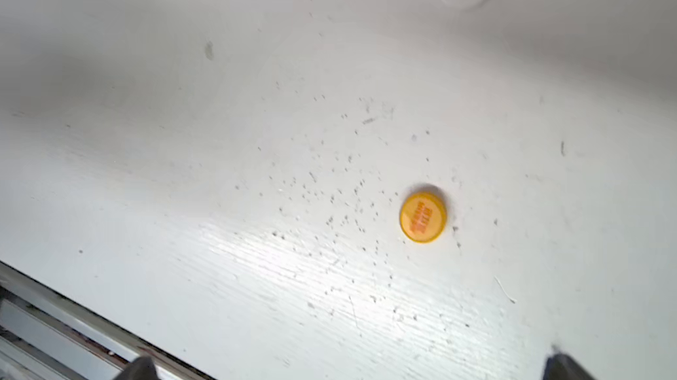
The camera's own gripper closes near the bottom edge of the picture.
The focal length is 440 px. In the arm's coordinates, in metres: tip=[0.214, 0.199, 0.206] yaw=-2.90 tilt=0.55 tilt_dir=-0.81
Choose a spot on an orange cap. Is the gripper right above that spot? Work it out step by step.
Orange cap: pixel (422, 215)
Where the gripper would land: (441, 217)
Gap right in the picture ≈ -0.012 m
Gap up in the picture ≈ 0.001 m
Picture right, in the arm's axes = (cos(yaw), sin(yaw)) = (cos(-2.90), sin(-2.90)) = (-0.971, -0.239)
Picture up, in the arm's axes = (-sin(yaw), cos(yaw)) = (0.239, -0.971)
Move = gap right · picture right + gap up · picture up = -0.012 · (-0.971, -0.239) + 0.001 · (0.239, -0.971) = (0.012, 0.002) m
Goal = tip + move = (0.214, 0.199) + (0.012, 0.002) = (0.226, 0.201) m
Length of the move = √(0.012² + 0.002²) = 0.012 m
Lined up (within 0.02 m)? 0.012 < 0.02, so yes
